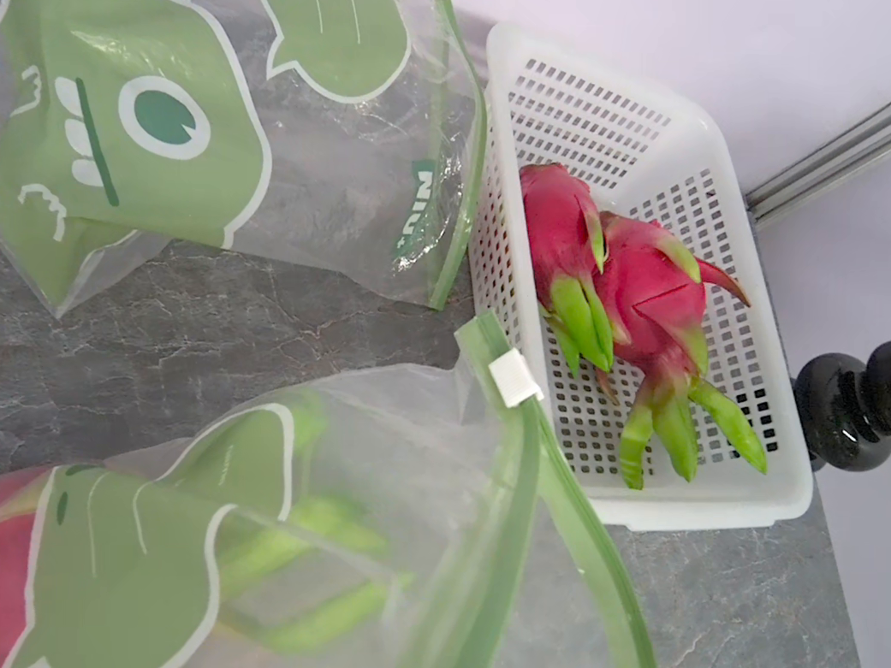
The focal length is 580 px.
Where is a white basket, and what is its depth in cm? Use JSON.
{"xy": [598, 121], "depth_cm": 51.6}
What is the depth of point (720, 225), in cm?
51.7
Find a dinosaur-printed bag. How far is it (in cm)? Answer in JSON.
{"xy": [227, 96], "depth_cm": 31.3}
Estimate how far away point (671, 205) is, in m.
0.552
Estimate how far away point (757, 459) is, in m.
0.450
